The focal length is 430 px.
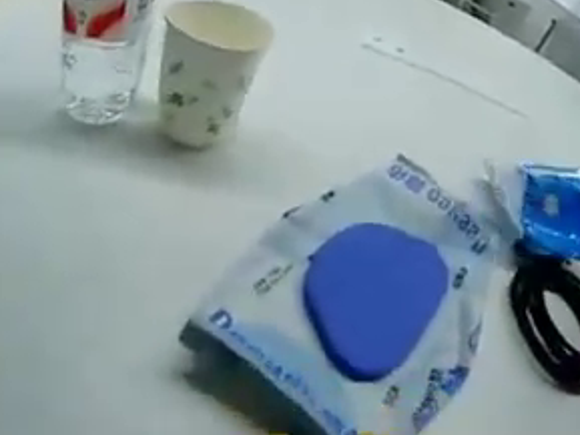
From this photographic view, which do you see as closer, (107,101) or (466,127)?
(107,101)

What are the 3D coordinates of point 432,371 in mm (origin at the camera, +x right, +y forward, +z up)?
(75, 204, -81)

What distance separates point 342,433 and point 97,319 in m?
0.120

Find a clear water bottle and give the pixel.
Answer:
(109, 5)

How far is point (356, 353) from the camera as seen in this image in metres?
0.195

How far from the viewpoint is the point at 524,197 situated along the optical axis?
0.334 m

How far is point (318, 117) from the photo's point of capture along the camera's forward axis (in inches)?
13.67

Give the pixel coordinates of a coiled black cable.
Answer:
[564,323]

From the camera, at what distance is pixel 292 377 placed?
169mm

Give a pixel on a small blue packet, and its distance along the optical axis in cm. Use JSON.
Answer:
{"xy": [564, 215], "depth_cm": 31.1}

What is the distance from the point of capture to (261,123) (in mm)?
316

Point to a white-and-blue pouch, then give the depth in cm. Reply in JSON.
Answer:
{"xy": [360, 299], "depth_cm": 21.9}

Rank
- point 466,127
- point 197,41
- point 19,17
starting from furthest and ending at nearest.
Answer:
1. point 466,127
2. point 19,17
3. point 197,41

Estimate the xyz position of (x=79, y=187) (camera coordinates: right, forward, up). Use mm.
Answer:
(-122, 225, 19)

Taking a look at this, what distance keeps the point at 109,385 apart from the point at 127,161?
0.459 ft

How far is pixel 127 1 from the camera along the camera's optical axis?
20.2 centimetres

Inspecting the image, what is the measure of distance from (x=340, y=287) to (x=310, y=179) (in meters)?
0.093

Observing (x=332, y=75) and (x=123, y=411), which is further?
(x=332, y=75)

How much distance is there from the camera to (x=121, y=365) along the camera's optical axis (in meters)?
0.168

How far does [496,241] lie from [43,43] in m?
0.411

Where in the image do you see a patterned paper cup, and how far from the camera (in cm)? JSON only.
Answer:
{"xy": [209, 71], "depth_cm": 22.4}

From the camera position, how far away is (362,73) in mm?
439
